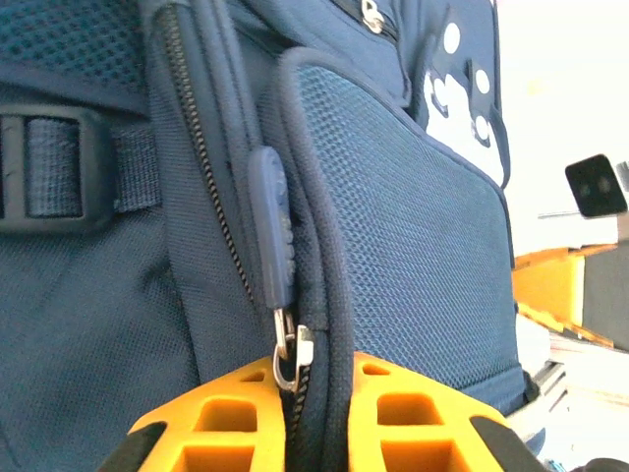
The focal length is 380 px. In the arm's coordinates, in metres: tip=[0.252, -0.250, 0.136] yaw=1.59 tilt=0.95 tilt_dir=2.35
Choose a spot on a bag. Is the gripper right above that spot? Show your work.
Bag: pixel (141, 110)
Going straight down, the gripper lands at: (313, 373)
Error right in the picture ≈ -0.030 m
Error up in the picture ≈ 0.074 m
Picture right, in the arm's axes = (cos(yaw), sin(yaw)) = (cos(1.59), sin(1.59)) = (-0.019, 1.000)
Picture up, in the arm's axes = (-sin(yaw), cos(yaw)) = (-1.000, -0.019)
Move = error right * picture right + error up * picture up = -0.030 * (-0.019, 1.000) + 0.074 * (-1.000, -0.019) = (-0.073, -0.031) m
Goal = tip + move = (0.252, -0.250) + (-0.073, -0.031) = (0.179, -0.281) m
Distance to move = sqrt((-0.073)^2 + (-0.031)^2) = 0.079 m
Lined up (within 0.02 m)? 0.079 >= 0.02, so no
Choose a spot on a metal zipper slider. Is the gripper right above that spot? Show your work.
Metal zipper slider: pixel (371, 17)
Going straight down, the gripper lands at: (313, 373)
Error right in the picture ≈ 0.062 m
Error up in the picture ≈ 0.144 m
Picture right, in the arm's axes = (cos(yaw), sin(yaw)) = (cos(1.59), sin(1.59)) = (-0.019, 1.000)
Picture up, in the arm's axes = (-sin(yaw), cos(yaw)) = (-1.000, -0.019)
Move = error right * picture right + error up * picture up = 0.062 * (-0.019, 1.000) + 0.144 * (-1.000, -0.019) = (-0.145, 0.059) m
Goal = tip + move = (0.252, -0.250) + (-0.145, 0.059) = (0.107, -0.191) m
Distance to move = sqrt((-0.145)^2 + 0.059^2) = 0.157 m
Lined up (within 0.02 m)? 0.157 >= 0.02, so no
